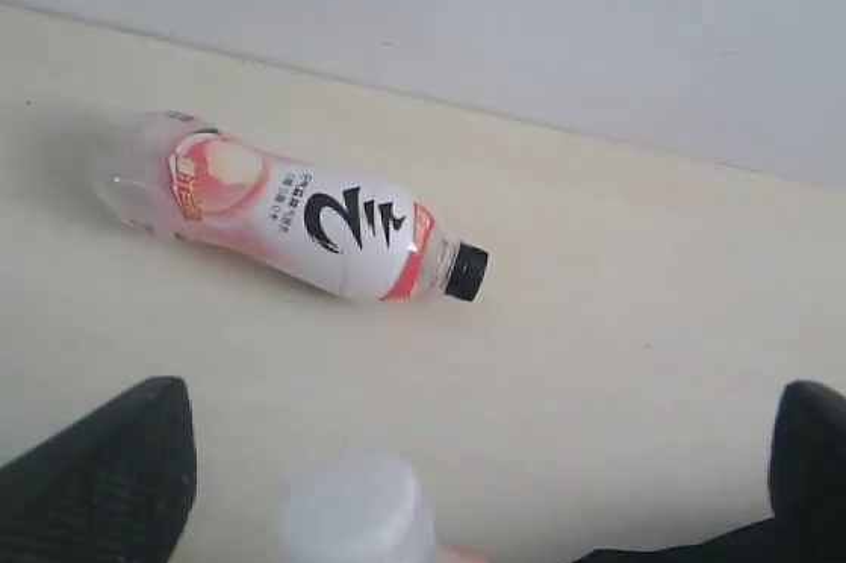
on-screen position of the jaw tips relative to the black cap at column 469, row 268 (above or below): below
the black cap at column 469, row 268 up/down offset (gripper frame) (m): down by 0.09
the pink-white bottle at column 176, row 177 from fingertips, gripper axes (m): left by 0.15, down by 0.04, forward by 0.27
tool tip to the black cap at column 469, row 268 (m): 0.29
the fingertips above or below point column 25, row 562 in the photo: above
